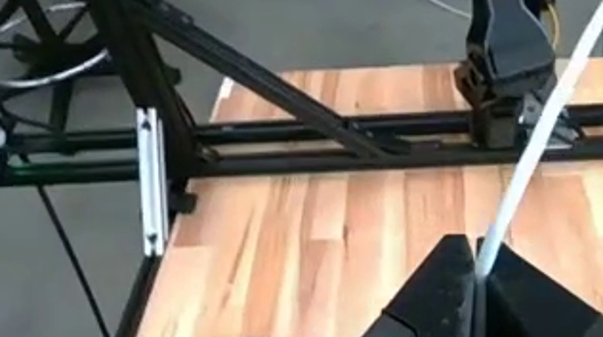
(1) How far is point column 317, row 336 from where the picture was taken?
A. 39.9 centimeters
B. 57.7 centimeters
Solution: B.
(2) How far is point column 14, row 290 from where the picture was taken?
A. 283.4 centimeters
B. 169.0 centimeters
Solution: B.
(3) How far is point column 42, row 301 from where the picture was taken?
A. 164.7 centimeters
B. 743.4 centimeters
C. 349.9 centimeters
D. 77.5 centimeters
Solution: A.
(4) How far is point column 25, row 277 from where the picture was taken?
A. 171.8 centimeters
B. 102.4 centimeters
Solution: A.
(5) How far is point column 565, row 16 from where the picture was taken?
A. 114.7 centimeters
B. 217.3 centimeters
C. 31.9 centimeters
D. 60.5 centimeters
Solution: B.
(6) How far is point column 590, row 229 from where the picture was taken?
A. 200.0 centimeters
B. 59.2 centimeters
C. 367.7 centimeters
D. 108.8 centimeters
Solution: B.
